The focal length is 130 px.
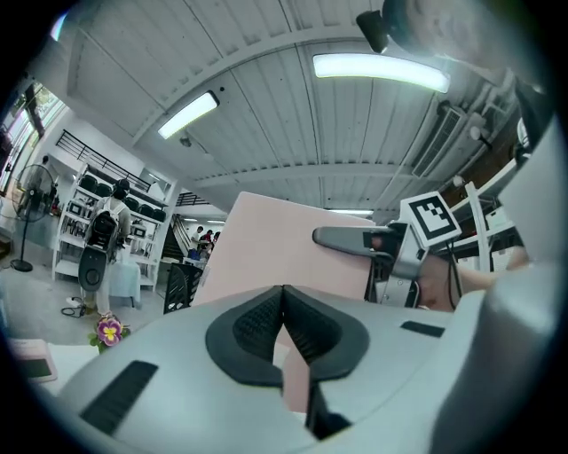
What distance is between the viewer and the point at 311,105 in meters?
1.292

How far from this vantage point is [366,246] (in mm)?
141

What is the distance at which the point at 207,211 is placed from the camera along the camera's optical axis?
4.573 meters

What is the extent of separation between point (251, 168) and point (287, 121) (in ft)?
4.366

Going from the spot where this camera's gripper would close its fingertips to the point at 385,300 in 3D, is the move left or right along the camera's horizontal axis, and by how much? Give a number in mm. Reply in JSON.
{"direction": "right", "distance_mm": 108}

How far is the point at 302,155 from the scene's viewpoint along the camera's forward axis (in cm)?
217.1

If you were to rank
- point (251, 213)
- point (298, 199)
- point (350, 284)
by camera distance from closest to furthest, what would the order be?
point (350, 284)
point (251, 213)
point (298, 199)

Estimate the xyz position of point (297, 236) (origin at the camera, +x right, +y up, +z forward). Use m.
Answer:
(0.022, -0.020, 0.190)

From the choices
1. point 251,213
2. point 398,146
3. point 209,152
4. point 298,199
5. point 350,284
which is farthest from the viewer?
point 298,199

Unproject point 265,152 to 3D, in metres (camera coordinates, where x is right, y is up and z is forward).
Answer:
(-0.288, 1.240, 2.214)

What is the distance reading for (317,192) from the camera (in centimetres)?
330.3

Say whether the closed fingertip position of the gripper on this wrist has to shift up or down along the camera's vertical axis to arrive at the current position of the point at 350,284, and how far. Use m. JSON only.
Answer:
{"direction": "down", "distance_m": 0.028}

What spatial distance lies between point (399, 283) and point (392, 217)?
4.609m

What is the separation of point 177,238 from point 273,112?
5.726 metres

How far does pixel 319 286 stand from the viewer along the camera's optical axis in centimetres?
16.2

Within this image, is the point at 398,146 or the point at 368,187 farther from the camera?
the point at 368,187

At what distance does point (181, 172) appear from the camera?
9.460 ft

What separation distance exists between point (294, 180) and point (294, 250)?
2919 mm

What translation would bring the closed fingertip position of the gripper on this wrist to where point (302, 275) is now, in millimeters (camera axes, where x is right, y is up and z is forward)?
(19, -17, 60)

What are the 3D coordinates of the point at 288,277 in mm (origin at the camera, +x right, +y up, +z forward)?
(9, -75, 171)

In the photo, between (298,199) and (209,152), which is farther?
(298,199)

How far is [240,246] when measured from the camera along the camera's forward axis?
0.197 m

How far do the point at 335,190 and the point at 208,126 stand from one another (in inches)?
112.31

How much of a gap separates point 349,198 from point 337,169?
1322mm

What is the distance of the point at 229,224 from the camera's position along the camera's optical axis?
216mm

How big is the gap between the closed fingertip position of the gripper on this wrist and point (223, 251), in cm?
13.6

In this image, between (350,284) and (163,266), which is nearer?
(350,284)
